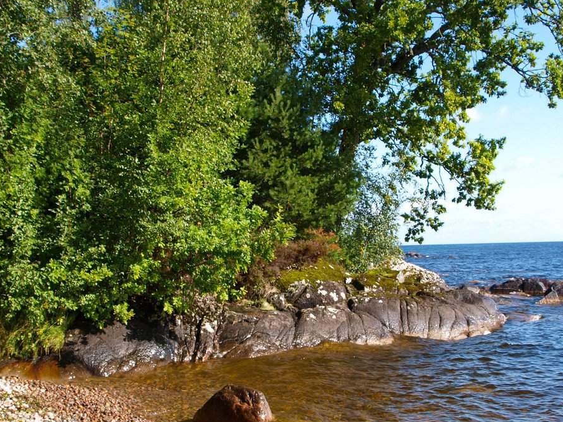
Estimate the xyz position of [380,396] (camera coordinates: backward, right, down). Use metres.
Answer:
(-14.98, 2.79, 5.23)

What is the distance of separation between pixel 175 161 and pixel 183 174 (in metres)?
0.44

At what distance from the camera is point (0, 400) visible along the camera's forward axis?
1167 cm

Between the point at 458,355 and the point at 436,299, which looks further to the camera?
the point at 436,299

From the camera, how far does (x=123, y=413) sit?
1229 centimetres

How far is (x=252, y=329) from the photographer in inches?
780

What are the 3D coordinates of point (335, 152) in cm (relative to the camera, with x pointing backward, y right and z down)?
(-2452, 242, -251)

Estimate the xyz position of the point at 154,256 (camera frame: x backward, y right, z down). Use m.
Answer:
(-18.03, -4.10, 1.52)

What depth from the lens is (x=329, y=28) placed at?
82.5 ft

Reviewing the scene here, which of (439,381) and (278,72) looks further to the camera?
(278,72)

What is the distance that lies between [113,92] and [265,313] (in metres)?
9.37

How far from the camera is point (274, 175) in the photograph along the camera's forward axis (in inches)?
848

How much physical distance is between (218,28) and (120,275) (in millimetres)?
9074

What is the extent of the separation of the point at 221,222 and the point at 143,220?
2.53 meters

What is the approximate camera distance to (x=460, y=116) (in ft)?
77.5

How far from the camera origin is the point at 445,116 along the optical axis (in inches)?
907

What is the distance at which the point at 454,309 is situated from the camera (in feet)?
82.8

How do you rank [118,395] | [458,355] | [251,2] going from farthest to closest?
1. [251,2]
2. [458,355]
3. [118,395]

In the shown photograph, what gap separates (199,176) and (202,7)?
5903 mm

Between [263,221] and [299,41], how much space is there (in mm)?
11611

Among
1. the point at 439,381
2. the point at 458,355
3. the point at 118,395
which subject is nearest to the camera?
the point at 118,395

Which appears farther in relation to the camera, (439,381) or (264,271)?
(264,271)

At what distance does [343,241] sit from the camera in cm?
2529
